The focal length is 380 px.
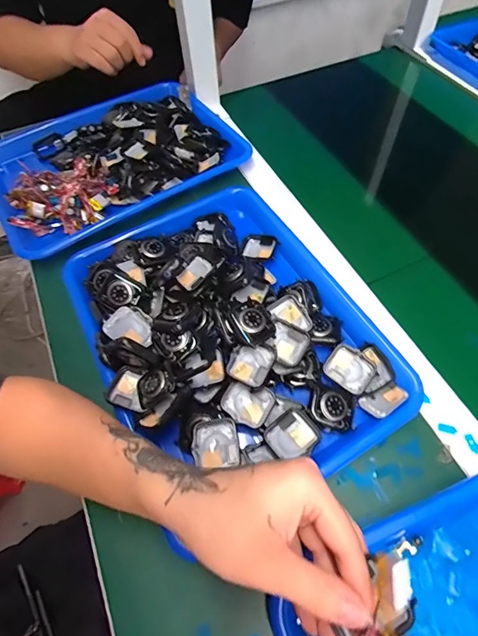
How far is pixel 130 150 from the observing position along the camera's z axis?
1.653 ft

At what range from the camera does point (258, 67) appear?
110.5 centimetres

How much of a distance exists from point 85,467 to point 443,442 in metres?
0.298

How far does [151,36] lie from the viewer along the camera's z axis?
0.898 m

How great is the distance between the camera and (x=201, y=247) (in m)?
0.423

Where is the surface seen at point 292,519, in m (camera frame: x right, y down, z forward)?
(0.031, 0.114, 0.230)

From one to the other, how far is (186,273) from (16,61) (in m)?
0.654

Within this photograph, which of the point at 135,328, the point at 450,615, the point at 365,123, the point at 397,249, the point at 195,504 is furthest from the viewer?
the point at 397,249

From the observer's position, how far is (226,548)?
226mm

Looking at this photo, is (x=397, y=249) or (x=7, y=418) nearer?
(x=7, y=418)

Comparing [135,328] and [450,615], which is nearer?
[450,615]

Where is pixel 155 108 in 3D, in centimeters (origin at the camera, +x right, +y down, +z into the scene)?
(-12.0, -30.4, 53.1)

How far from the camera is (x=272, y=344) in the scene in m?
0.366

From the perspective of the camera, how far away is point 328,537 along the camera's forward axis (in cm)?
22.9

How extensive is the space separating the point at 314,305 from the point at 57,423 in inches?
9.96

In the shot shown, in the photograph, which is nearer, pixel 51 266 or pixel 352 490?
pixel 352 490

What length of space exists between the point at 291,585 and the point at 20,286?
1.378 m

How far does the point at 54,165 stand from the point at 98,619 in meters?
0.544

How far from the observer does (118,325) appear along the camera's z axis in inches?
14.47

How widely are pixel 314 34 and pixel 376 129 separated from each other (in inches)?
23.87

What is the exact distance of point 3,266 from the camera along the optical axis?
1.389 meters

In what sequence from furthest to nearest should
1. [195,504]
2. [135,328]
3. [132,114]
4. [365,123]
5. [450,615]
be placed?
[365,123]
[132,114]
[135,328]
[450,615]
[195,504]

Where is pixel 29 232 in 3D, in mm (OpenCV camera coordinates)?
(-260, -108, 477)
